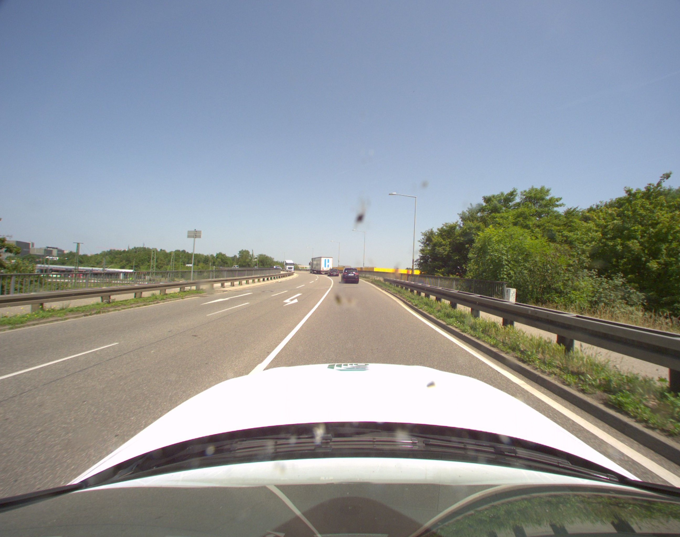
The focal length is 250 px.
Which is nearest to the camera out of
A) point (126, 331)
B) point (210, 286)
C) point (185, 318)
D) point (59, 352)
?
point (59, 352)

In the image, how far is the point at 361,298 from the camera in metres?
13.0

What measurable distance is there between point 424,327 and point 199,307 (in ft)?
27.6

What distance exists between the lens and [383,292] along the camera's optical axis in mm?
16142

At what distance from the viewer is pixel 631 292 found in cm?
905

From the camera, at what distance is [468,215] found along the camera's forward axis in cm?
2217

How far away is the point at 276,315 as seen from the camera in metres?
8.48

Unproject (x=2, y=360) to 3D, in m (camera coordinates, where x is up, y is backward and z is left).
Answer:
(-1.55, -4.26, 5.72)

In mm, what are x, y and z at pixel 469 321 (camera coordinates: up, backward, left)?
(-1299, -6115, -3012)

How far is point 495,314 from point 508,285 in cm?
674

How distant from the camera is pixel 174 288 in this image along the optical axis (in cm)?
1258

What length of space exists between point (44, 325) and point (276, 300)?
7.31 meters

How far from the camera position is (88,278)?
11313 mm

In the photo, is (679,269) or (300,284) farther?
(300,284)

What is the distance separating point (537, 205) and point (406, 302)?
20595 millimetres

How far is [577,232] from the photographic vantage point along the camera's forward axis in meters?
14.1

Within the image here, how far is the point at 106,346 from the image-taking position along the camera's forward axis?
197 inches

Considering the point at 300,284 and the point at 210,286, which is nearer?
the point at 210,286

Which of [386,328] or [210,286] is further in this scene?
[210,286]

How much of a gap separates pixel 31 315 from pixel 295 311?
717 centimetres

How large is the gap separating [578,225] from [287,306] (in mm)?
19252

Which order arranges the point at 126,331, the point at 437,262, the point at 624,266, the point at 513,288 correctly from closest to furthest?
the point at 126,331
the point at 513,288
the point at 624,266
the point at 437,262

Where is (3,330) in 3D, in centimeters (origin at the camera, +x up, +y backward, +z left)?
(-153, -620, 833)
